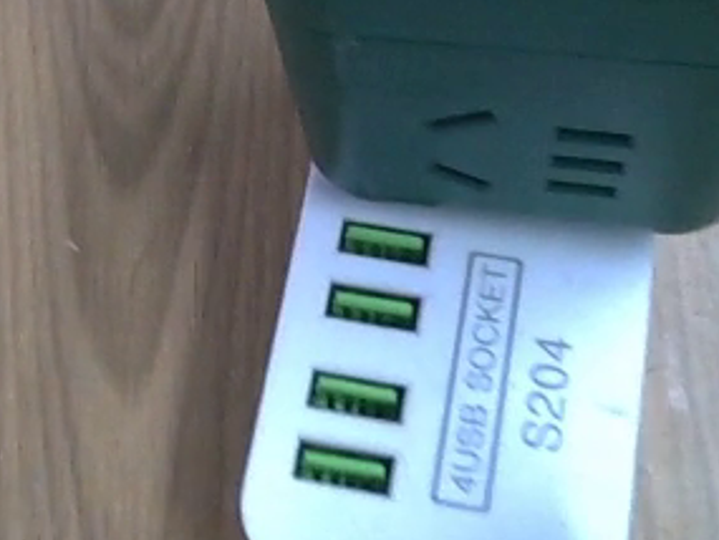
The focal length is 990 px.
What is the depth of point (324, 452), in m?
0.13
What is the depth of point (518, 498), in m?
0.12
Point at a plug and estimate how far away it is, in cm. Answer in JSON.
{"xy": [442, 465], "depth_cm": 12.6}
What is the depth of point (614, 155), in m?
0.11
